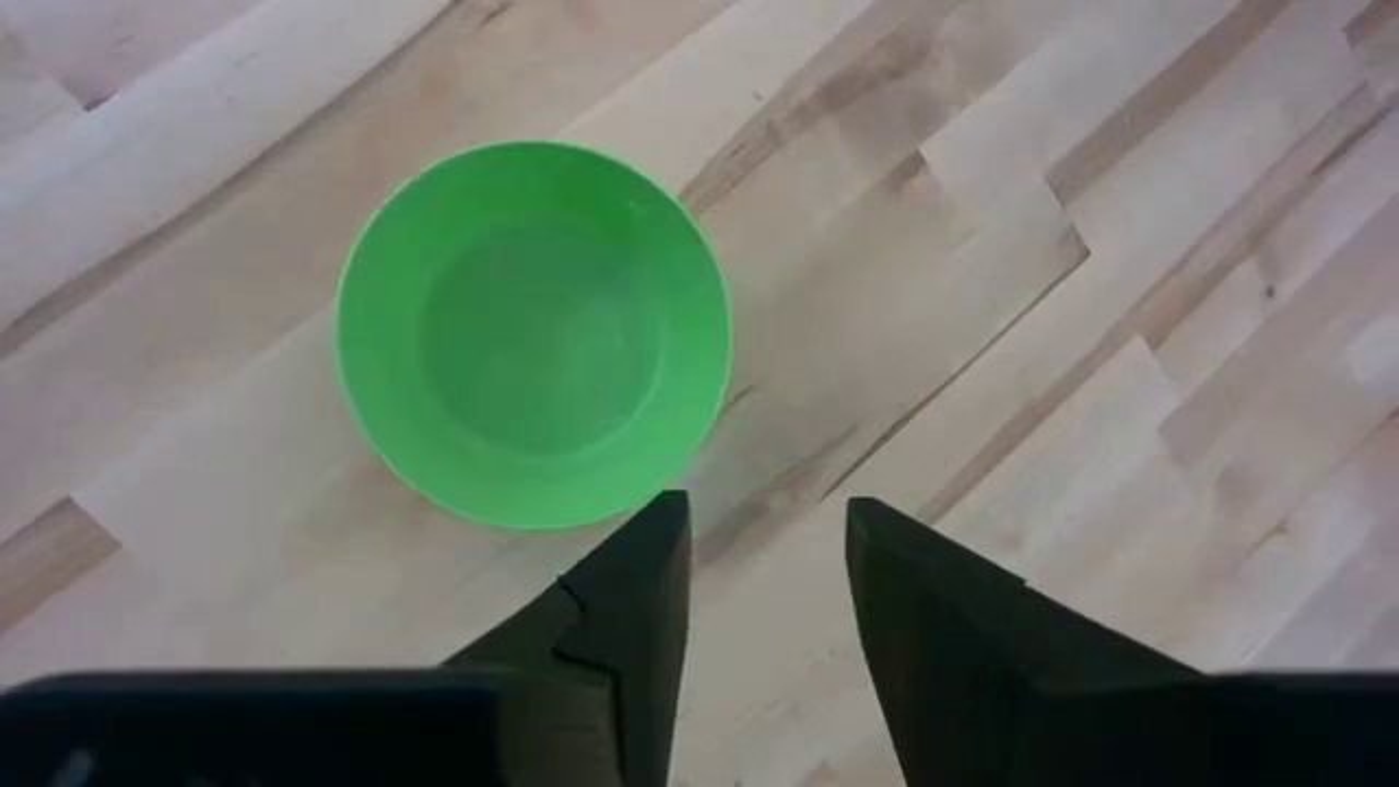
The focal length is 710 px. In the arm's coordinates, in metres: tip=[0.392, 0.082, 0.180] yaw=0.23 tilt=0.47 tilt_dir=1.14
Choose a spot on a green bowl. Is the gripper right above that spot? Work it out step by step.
Green bowl: at (536, 348)
Where the gripper would land: (607, 462)
Offset right in the picture ≈ -0.025 m
Offset up in the picture ≈ 0.042 m
Picture right, in the arm's axes = (cos(yaw), sin(yaw)) = (cos(0.23), sin(0.23)) = (0.974, 0.228)
Picture up, in the arm's axes = (-sin(yaw), cos(yaw)) = (-0.228, 0.974)
Move = offset right · picture right + offset up · picture up = -0.025 · (0.974, 0.228) + 0.042 · (-0.228, 0.974) = (-0.034, 0.035) m
Target = tip + move = (0.392, 0.082) + (-0.034, 0.035) = (0.358, 0.117) m
Length of the move = √((-0.034)² + 0.035²) = 0.049 m
Lined up (within 0.02 m)? 0.049 ≥ 0.02, so no
